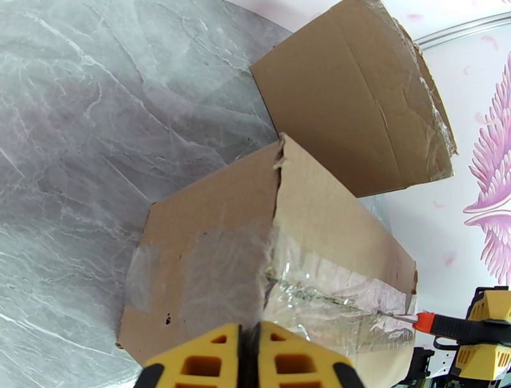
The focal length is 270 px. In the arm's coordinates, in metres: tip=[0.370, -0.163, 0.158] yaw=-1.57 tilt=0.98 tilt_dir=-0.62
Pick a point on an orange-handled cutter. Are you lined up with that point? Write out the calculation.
Orange-handled cutter: at (440, 325)
Going straight down, the gripper lands at: (193, 315)
Error right in the picture ≈ 0.121 m
Error up in the picture ≈ -0.024 m
Picture right, in the arm's axes = (cos(yaw), sin(yaw)) = (cos(-1.57), sin(-1.57)) = (0.001, -1.000)
Picture up, in the arm's axes = (-sin(yaw), cos(yaw)) = (1.000, 0.001)
Move = error right × picture right + error up × picture up = 0.121 × (0.001, -1.000) + (-0.024) × (1.000, 0.001) = (-0.024, -0.121) m
Goal = tip + move = (0.370, -0.163) + (-0.024, -0.121) = (0.346, -0.284) m
Length of the move = √((-0.024)² + (-0.121)²) = 0.123 m
Lined up (within 0.02 m)? 0.123 ≥ 0.02, so no
